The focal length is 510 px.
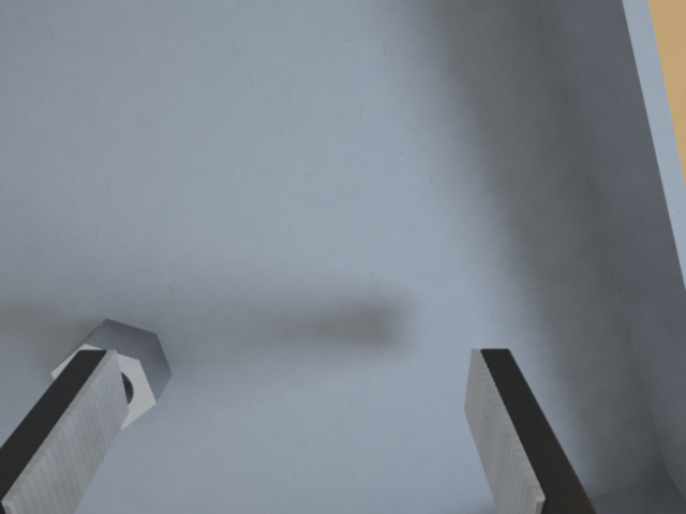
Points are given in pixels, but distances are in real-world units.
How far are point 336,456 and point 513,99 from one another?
4.78 inches

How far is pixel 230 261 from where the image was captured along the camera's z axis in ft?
0.462

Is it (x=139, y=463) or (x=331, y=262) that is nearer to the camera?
(x=331, y=262)

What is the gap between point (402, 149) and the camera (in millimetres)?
127

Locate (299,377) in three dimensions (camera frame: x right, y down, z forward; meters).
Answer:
(-0.013, 0.037, 0.156)

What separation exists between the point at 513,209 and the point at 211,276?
0.275 feet

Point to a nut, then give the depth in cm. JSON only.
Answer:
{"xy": [134, 362], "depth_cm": 13.9}

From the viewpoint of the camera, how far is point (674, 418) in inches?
5.40

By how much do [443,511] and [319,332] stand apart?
8.3cm

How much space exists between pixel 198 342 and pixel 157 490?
0.065 metres

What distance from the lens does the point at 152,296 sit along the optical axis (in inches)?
5.74

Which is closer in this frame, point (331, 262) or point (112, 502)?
point (331, 262)

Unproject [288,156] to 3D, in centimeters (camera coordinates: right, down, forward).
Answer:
(-1.4, -2.5, 12.9)

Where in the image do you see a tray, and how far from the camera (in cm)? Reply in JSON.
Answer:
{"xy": [347, 242], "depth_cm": 13.8}

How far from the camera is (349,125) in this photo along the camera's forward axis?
12.5 centimetres

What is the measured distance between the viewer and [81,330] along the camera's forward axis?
0.151 m

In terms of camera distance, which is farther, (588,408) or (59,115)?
(588,408)

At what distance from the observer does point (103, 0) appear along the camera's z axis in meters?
0.116

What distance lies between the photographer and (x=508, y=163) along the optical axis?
0.420ft
